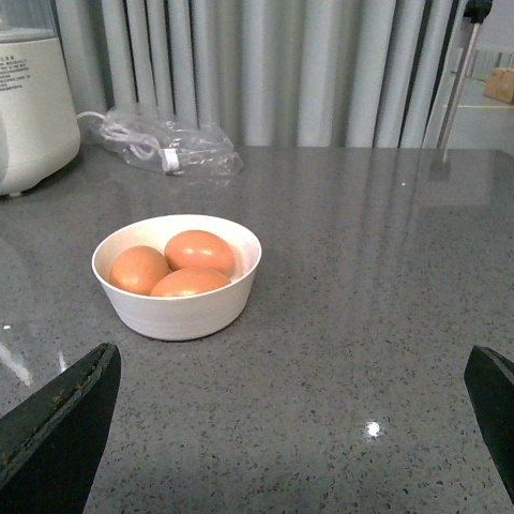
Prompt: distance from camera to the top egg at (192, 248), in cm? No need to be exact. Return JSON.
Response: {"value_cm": 33}

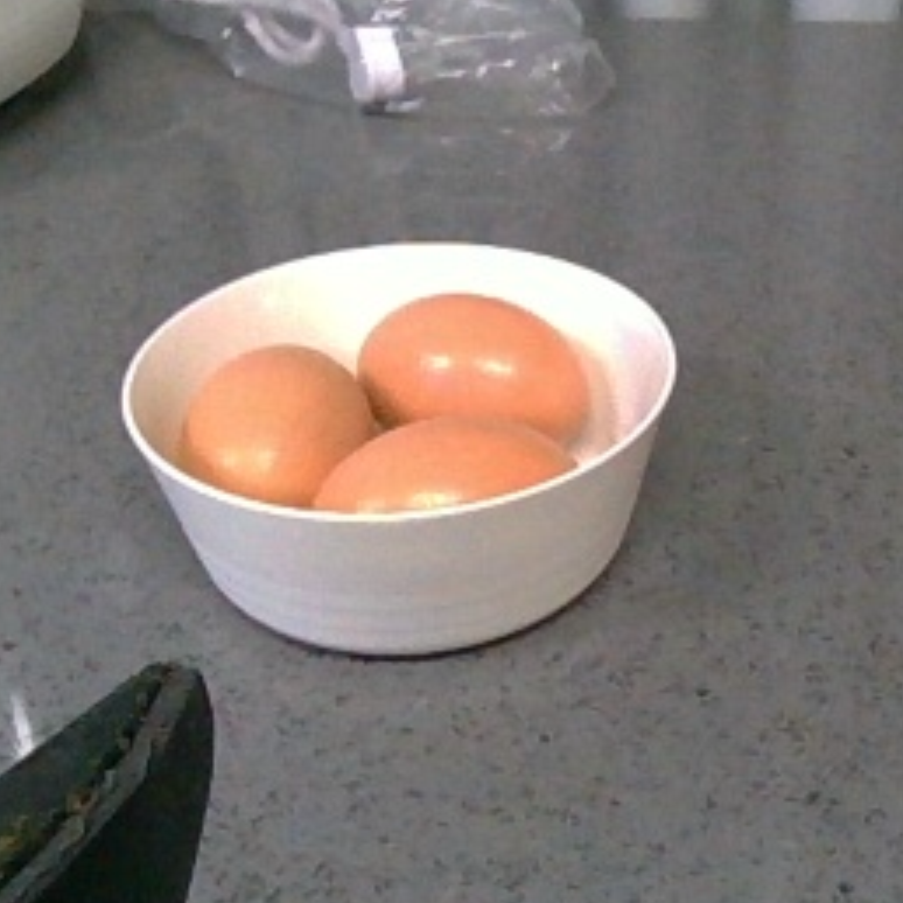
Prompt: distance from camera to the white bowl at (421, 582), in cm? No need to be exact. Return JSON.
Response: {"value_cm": 27}

